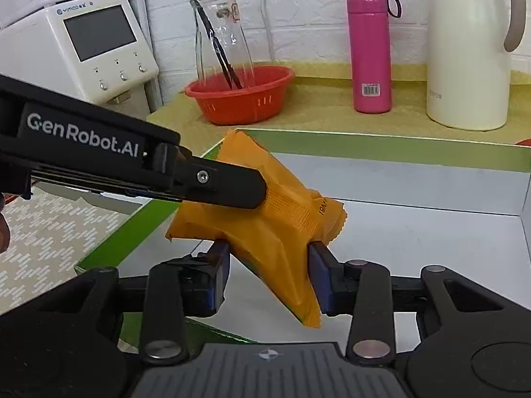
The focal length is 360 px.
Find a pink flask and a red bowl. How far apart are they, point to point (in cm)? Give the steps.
Pink flask: at (367, 3), depth ≈ 47.5 cm
Red bowl: at (253, 104), depth ≈ 53.4 cm
Gap in the image plane ≈ 22.3 cm
Depth gap = 53.4 − 47.5 = 5.9 cm
Distance = √(gap in the image plane² + depth gap²) = √(22.3² + 5.9²) = 23.1 cm
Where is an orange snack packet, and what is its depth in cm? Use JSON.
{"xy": [269, 239], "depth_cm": 13.7}
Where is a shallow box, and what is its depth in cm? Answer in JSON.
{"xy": [484, 211], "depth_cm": 26.9}
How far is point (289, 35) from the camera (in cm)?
62.7
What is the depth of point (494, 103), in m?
0.418
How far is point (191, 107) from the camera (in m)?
0.675
